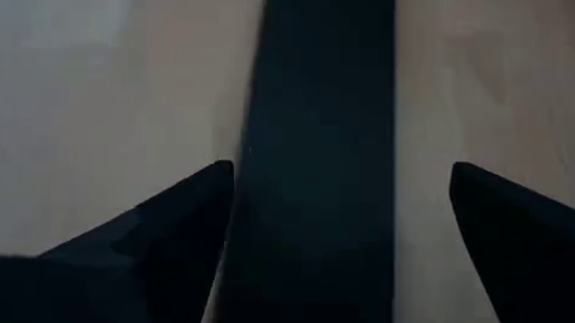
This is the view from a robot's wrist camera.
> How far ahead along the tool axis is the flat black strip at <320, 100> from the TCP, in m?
Roughly 0.039 metres
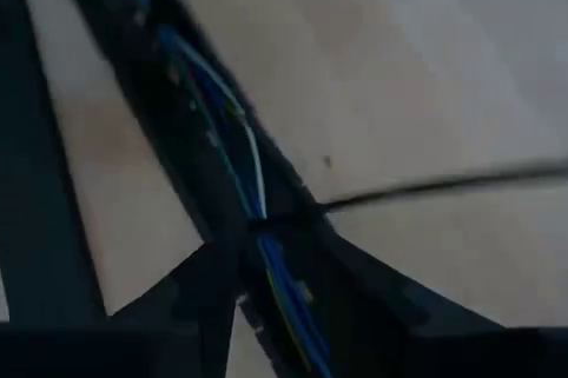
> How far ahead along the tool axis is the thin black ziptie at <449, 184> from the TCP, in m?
Roughly 0.103 metres
